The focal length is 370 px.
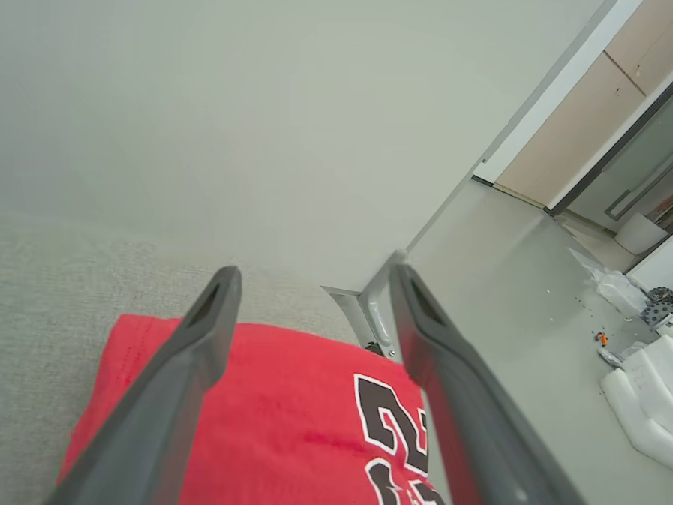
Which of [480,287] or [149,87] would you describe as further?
[480,287]

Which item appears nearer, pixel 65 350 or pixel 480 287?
pixel 65 350

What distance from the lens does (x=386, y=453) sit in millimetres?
209

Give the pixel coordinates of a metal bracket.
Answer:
(371, 315)

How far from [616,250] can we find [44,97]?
430.5 centimetres

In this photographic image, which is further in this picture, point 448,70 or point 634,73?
point 634,73

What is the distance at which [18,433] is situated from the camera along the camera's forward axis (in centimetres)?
16.6

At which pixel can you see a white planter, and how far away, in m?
(638, 233), 3.635 m

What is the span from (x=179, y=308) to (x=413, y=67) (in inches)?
21.60

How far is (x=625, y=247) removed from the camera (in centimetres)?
371.4

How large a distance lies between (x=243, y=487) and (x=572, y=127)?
3.532 metres

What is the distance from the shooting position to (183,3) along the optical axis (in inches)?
17.95

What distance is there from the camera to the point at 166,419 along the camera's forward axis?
0.215 ft

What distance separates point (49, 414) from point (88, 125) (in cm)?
48.4

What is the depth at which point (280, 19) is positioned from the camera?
1.671 ft

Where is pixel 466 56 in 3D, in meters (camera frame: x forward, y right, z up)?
(0.636, 0.216, 0.329)

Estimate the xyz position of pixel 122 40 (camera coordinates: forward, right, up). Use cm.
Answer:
(45.8, -28.6, 28.4)

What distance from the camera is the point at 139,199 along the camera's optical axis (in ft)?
2.021

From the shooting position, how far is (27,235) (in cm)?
24.9
